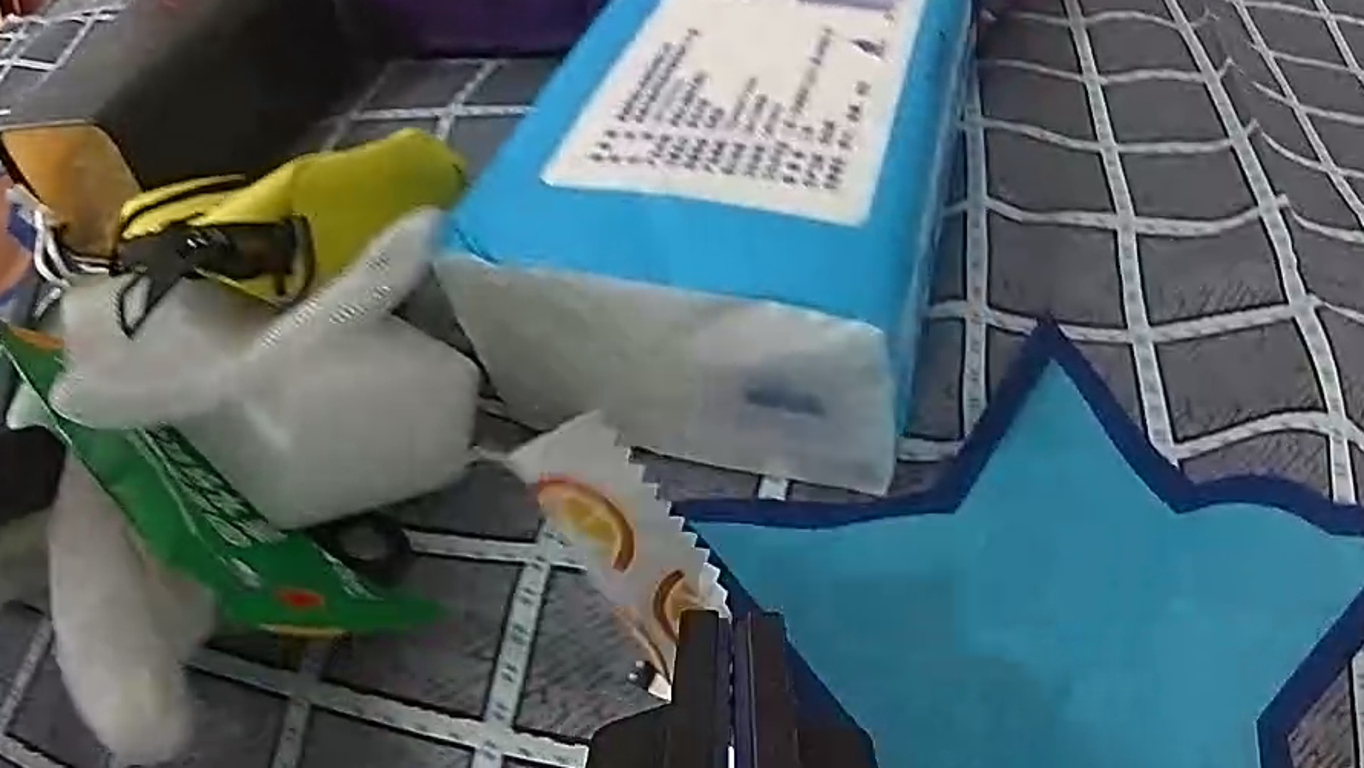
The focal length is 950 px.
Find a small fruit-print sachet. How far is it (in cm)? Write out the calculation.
Pixel: (626, 543)
Edges: (586, 575), (675, 515)
Size in pixels = sqrt((675 - 586)**2 + (575 - 515)**2) = 107 px
Real size ~ 1.7 cm
Depth = focal length * real size / size in pixels = 950 * 1.7 / 107 = 15.1 cm
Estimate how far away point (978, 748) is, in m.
0.156
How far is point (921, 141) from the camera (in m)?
0.184
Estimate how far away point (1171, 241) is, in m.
0.234
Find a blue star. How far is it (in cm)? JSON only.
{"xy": [1045, 659], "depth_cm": 16.5}
